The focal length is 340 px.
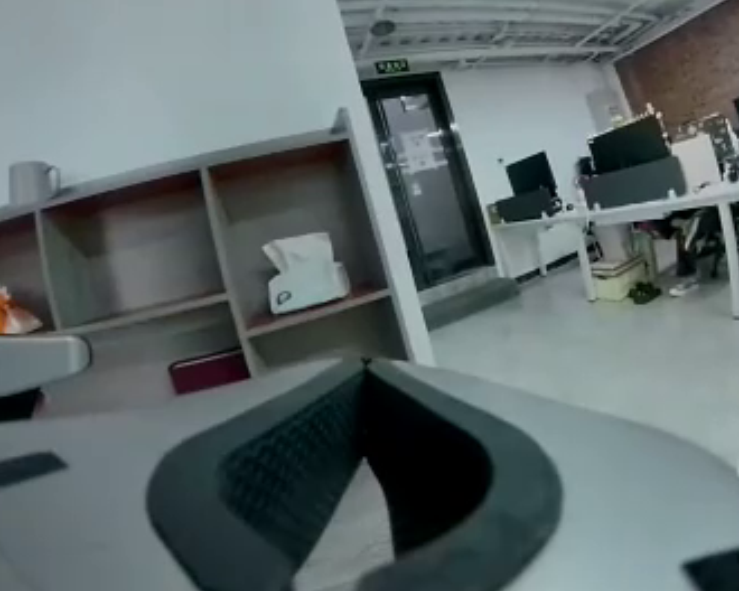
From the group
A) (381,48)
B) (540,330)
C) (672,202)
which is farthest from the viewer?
(381,48)

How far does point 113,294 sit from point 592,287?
3.00 metres

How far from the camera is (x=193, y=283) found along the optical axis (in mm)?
620

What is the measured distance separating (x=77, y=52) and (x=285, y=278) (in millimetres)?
703

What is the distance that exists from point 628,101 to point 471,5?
10.630 ft

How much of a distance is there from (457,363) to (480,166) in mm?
2129

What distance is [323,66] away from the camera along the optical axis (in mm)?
611

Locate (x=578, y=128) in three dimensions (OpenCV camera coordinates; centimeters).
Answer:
(270.2, -197.8, 350.5)

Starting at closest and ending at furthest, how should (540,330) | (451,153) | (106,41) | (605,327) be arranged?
(106,41) → (605,327) → (540,330) → (451,153)

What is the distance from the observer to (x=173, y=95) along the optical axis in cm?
55.2

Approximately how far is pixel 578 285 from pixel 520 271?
0.67 m

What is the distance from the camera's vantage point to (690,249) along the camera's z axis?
72.98 inches

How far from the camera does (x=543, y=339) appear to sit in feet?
7.31

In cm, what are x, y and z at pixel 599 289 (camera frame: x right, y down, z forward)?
(184.7, 4.1, 247.6)

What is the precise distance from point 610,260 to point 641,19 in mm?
3318

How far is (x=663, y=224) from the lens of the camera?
2.02 metres

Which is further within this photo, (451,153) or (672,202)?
(451,153)

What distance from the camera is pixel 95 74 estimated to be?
503mm

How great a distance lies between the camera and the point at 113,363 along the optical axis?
60.4 centimetres

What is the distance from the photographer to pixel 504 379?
1944 mm

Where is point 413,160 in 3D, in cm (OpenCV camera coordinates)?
(44.5, -134.7, 319.1)

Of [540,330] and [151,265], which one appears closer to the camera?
[151,265]

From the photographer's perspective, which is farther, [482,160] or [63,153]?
[482,160]
